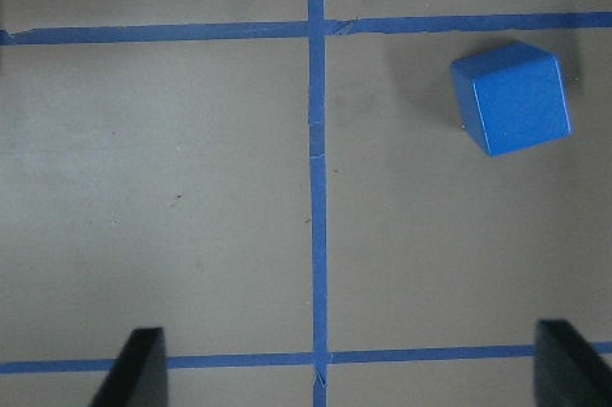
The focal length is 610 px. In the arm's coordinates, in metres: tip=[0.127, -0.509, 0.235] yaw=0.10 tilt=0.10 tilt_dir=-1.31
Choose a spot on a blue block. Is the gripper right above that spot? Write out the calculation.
Blue block: at (509, 86)
Where the gripper would land: (314, 132)
Gap right in the picture ~ 0.107 m
Gap up in the picture ~ 0.035 m
Picture right, in the arm's axes = (cos(yaw), sin(yaw)) = (cos(0.10), sin(0.10)) = (0.995, 0.100)
Picture up, in the arm's axes = (-sin(yaw), cos(yaw)) = (-0.100, 0.995)
Move = gap right * picture right + gap up * picture up = 0.107 * (0.995, 0.100) + 0.035 * (-0.100, 0.995) = (0.103, 0.046) m
New position = tip + move = (0.127, -0.509) + (0.103, 0.046) = (0.230, -0.463) m
Distance to move = sqrt(0.103**2 + 0.046**2) = 0.113 m
Lined up (within 0.02 m)? 0.113 >= 0.02, so no
